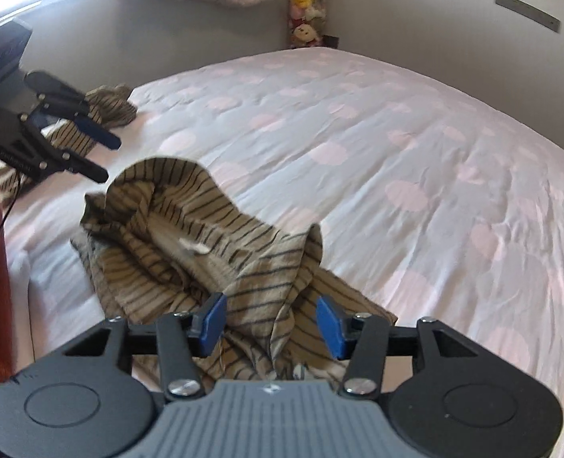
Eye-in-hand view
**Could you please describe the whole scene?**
A crumpled cloth with dark and tan stripes lies on a pale surface covered with a sheet of faint pink dots. A black gripper with blue pads reaches in from the bottom, and a dark jointed device is partly visible at the left. A plain grey wall is in the background.

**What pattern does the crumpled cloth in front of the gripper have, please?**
It has dark and tan stripes.

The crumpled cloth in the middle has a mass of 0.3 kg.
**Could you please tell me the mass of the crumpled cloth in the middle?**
The crumpled cloth has a mass of 0.3 kg.

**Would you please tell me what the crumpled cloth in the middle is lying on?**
The crumpled cloth is lying on a pale sheet.

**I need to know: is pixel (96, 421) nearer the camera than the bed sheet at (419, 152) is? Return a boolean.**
True

